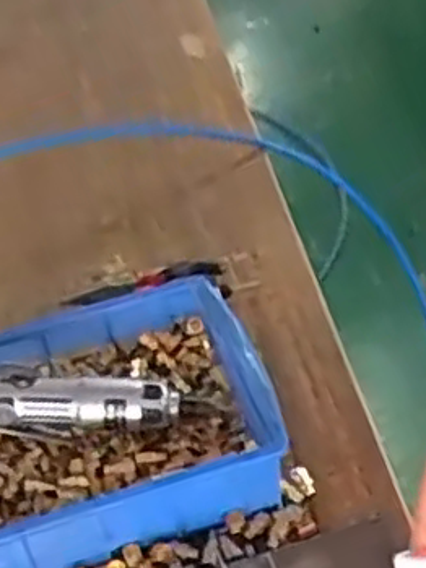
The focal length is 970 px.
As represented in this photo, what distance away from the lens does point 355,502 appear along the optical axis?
2.405 ft

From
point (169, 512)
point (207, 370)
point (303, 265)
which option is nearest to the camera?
point (169, 512)

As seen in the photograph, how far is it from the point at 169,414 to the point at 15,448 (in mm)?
125

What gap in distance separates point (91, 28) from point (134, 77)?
3.32 inches

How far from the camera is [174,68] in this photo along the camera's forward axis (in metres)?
1.352

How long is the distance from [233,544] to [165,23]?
2.845ft

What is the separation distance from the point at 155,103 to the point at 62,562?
0.801 meters

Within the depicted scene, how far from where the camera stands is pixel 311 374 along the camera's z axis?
2.706 ft

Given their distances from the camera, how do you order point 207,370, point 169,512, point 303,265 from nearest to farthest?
1. point 169,512
2. point 207,370
3. point 303,265

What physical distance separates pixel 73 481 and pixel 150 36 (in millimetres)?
785

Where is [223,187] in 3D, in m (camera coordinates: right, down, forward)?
(0.011, -0.102, 1.046)

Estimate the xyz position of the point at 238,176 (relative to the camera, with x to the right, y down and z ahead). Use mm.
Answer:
(27, -116, 1058)

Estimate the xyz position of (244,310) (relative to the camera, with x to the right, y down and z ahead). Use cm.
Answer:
(3.0, 2.6, 91.8)

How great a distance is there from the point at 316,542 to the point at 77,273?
1.321 feet

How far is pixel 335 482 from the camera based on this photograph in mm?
744

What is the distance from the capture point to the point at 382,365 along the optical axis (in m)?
2.040

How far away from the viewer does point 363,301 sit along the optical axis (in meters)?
2.038

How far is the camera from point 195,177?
107.2 cm

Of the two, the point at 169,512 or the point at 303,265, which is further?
the point at 303,265

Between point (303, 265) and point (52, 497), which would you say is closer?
point (52, 497)

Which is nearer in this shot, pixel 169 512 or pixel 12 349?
pixel 169 512

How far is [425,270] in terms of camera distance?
6.636 feet

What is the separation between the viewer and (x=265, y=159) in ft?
3.494
